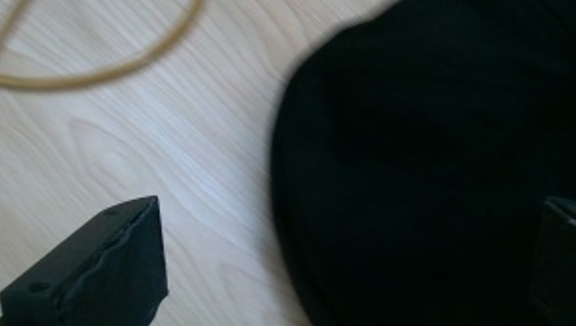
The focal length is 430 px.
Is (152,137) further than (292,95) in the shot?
Yes

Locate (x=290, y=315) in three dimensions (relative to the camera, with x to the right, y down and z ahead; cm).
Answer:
(0.1, 7.0, 19.3)

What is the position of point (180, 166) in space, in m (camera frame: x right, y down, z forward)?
(-0.052, 0.002, 0.211)

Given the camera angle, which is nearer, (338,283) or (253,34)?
(338,283)

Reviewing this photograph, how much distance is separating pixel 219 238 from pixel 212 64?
3.70 inches

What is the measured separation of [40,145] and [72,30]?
0.211ft

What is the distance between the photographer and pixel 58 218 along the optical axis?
194 mm

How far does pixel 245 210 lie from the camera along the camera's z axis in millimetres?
208

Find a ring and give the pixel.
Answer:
[73,40]

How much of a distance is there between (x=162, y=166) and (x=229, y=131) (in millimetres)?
37

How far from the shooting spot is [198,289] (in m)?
0.191

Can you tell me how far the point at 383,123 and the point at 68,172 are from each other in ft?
0.473

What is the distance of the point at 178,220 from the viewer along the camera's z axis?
0.660 ft

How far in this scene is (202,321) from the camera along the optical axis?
187 mm

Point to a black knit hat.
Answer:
[474, 176]

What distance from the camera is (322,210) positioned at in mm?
170

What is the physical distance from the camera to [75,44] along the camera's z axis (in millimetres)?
227

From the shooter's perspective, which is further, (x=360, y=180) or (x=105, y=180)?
(x=105, y=180)

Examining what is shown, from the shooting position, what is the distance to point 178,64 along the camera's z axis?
9.11 inches
